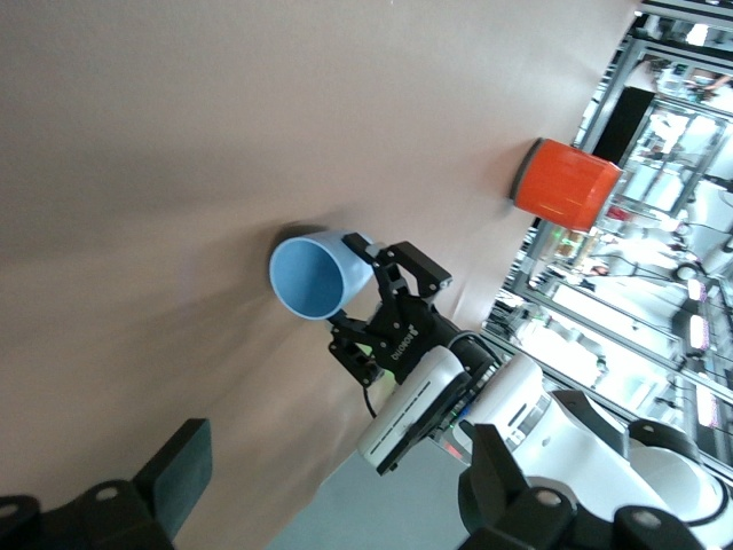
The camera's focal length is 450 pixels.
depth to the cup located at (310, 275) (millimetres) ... 455
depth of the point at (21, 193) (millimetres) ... 229
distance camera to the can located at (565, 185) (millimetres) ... 1016
